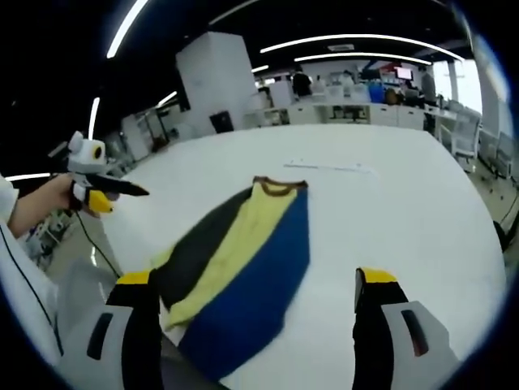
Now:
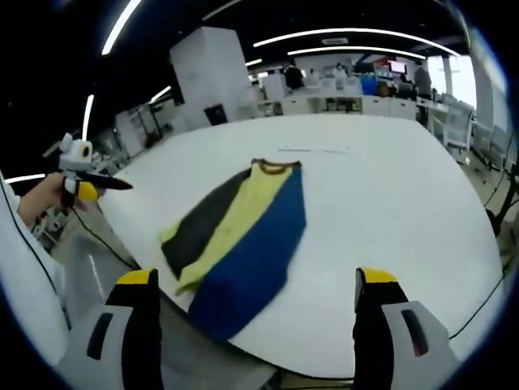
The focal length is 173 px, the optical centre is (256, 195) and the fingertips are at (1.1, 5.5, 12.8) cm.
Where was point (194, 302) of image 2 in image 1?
[184, 339]
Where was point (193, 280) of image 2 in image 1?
[182, 320]
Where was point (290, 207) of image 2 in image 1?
[293, 236]
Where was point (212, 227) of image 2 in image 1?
[207, 256]
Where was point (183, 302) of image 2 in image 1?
[174, 337]
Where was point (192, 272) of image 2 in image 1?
[181, 311]
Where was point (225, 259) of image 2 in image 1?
[218, 297]
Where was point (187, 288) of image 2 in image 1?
[177, 325]
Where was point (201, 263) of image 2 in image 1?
[192, 301]
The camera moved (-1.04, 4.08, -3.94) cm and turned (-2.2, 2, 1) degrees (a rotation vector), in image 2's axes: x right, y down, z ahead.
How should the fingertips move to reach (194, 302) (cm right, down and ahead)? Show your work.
Match in image 1: (184, 339)
Lens distortion: too large to triangulate
Depth: about 21.2 cm
Right of the camera: about -9.5 cm
Down from the camera: about 16.2 cm
Offset = (right, down, depth) - fingertips = (-9.5, 16.2, 21.2) - (1.1, 5.5, 12.8) = (-10.6, 10.7, 8.4) cm
Would closing now pinch that exact spot? no
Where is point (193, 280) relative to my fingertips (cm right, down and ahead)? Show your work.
Match in image 1: (182, 320)
Lens distortion: too large to triangulate
Depth: about 22.6 cm
Right of the camera: about -9.6 cm
Down from the camera: about 12.8 cm
Offset = (right, down, depth) - fingertips = (-9.6, 12.8, 22.6) - (1.1, 5.5, 12.8) = (-10.7, 7.3, 9.8) cm
Would closing now pinch that exact spot? no
